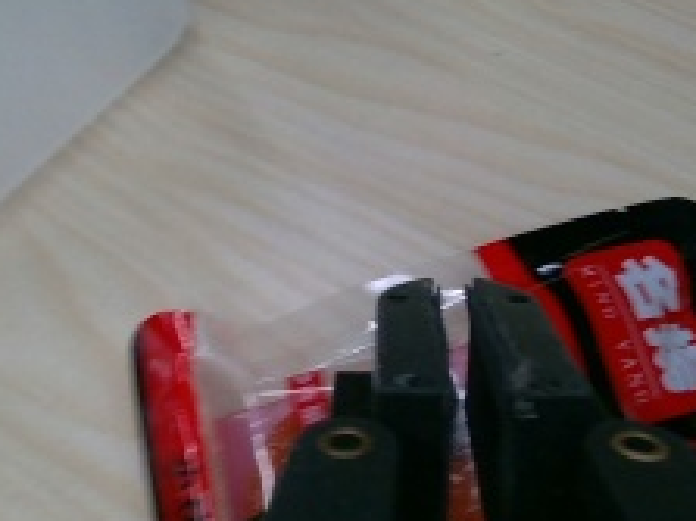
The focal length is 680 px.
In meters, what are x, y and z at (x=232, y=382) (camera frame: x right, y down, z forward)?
(-0.026, 0.028, 0.156)

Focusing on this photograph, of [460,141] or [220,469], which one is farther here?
[460,141]

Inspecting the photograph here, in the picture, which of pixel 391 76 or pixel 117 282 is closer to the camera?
pixel 117 282

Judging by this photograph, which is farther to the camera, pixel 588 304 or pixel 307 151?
pixel 307 151

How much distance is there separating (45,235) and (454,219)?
0.365ft

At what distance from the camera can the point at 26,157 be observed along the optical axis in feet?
0.611

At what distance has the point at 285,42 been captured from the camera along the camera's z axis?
22.2 cm

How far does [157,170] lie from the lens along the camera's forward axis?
0.650ft

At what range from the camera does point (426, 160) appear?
0.641 feet

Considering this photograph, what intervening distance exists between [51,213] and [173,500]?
9.2 centimetres

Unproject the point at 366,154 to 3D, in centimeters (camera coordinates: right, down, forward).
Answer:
(0.6, -3.1, 19.8)

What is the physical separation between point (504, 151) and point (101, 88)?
0.116 metres

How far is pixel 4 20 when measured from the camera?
0.161 m

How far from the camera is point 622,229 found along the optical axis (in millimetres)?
165

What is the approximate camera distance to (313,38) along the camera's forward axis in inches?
8.74

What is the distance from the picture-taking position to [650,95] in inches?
7.99

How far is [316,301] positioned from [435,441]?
102 mm

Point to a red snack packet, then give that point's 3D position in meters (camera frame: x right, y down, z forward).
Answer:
(644,338), at (0.067, 0.018, 0.149)
